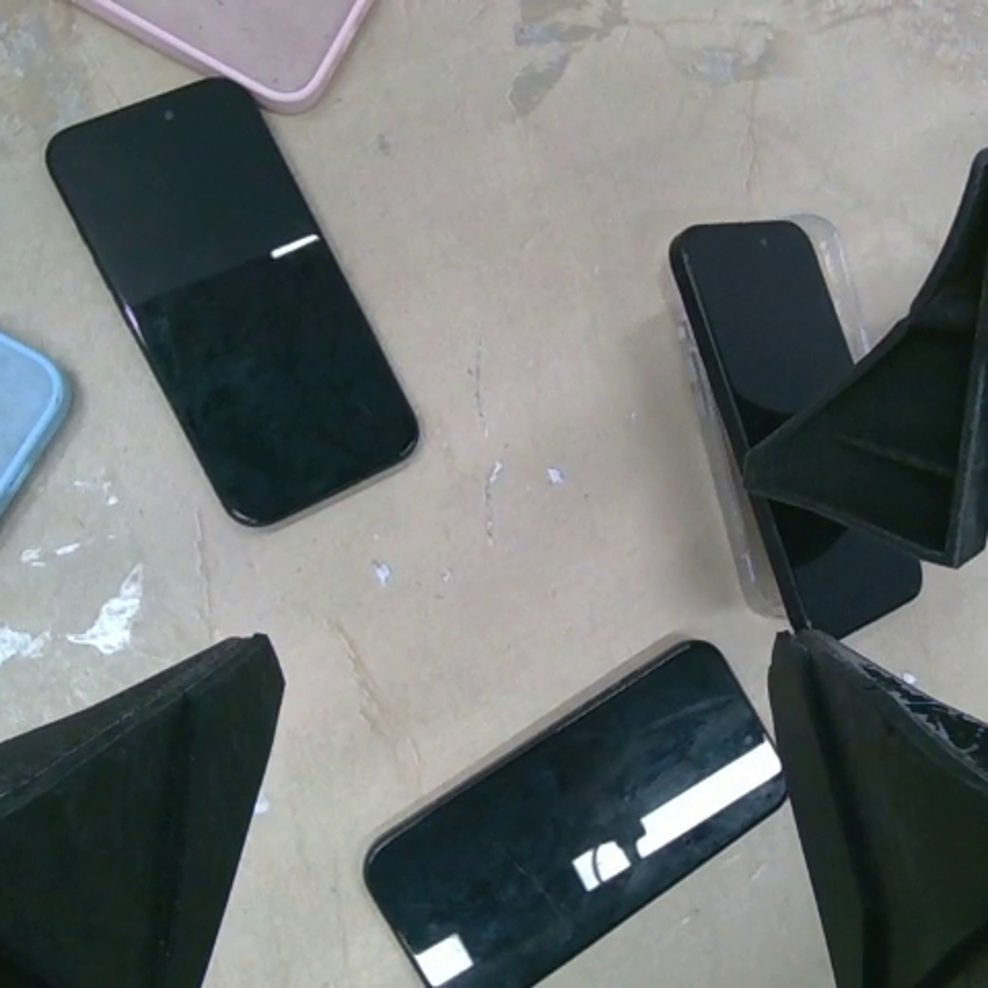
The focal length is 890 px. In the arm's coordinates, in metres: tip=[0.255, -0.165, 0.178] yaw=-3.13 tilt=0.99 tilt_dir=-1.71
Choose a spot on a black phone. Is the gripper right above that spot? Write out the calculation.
Black phone: pixel (169, 169)
Spot straight below the gripper: (442, 639)
Gap right in the picture ~ -0.096 m
Gap up in the picture ~ 0.156 m
Picture right, in the arm's axes = (cos(yaw), sin(yaw)) = (cos(-3.13), sin(-3.13)) = (-1.000, -0.012)
Picture up, in the arm's axes = (-sin(yaw), cos(yaw)) = (0.012, -1.000)
Move = gap right * picture right + gap up * picture up = -0.096 * (-1.000, -0.012) + 0.156 * (0.012, -1.000) = (0.098, -0.155) m
New position = tip + move = (0.255, -0.165) + (0.098, -0.155) = (0.353, -0.320) m
Distance to move = sqrt(0.098**2 + (-0.155)**2) = 0.183 m
Lined up (within 0.02 m)? 0.183 >= 0.02, so no
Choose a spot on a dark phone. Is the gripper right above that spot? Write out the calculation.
Dark phone: pixel (762, 318)
Spot straight below the gripper: (442, 639)
Gap right in the picture ~ 0.105 m
Gap up in the picture ~ 0.111 m
Picture right, in the arm's axes = (cos(yaw), sin(yaw)) = (cos(-3.13), sin(-3.13)) = (-1.000, -0.012)
Picture up, in the arm's axes = (-sin(yaw), cos(yaw)) = (0.012, -1.000)
Move = gap right * picture right + gap up * picture up = 0.105 * (-1.000, -0.012) + 0.111 * (0.012, -1.000) = (-0.104, -0.112) m
New position = tip + move = (0.255, -0.165) + (-0.104, -0.112) = (0.151, -0.277) m
Distance to move = sqrt((-0.104)**2 + (-0.112)**2) = 0.153 m
Lined up (within 0.02 m)? 0.153 >= 0.02, so no
